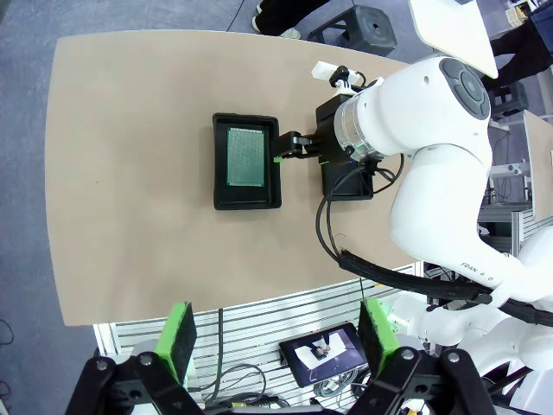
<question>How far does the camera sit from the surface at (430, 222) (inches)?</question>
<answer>11.1 in.</answer>
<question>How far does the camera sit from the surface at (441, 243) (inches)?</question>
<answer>11.1 in.</answer>
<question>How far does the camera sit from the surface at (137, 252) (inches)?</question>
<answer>21.8 in.</answer>
